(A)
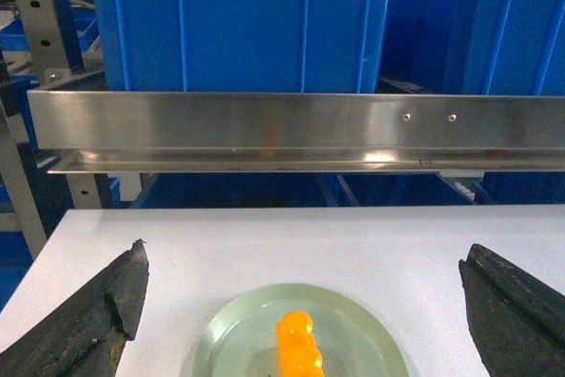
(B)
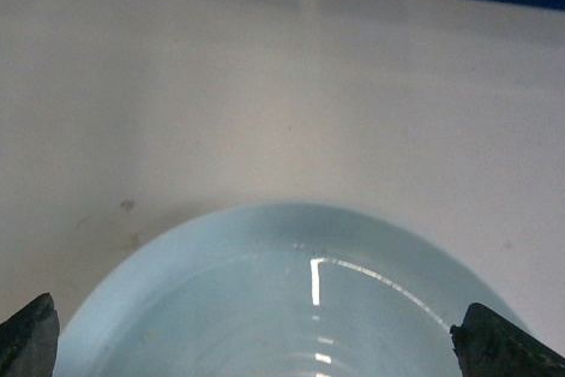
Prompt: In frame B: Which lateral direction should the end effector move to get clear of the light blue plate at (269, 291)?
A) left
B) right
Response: A

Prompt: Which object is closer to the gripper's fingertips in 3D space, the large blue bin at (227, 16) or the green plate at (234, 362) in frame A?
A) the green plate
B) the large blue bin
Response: A

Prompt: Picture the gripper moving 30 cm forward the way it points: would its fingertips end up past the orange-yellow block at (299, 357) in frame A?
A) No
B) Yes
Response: B

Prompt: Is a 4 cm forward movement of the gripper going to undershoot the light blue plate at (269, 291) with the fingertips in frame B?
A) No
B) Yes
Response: B

